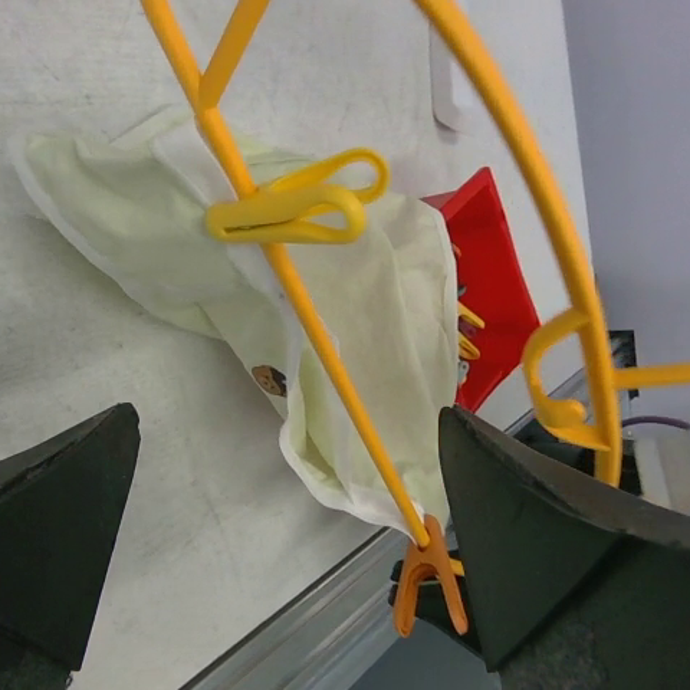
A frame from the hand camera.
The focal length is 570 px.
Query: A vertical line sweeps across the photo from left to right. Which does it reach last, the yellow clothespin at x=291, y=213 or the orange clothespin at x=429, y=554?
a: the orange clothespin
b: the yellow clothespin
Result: a
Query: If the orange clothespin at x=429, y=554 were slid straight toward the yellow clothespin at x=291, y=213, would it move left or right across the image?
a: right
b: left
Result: b
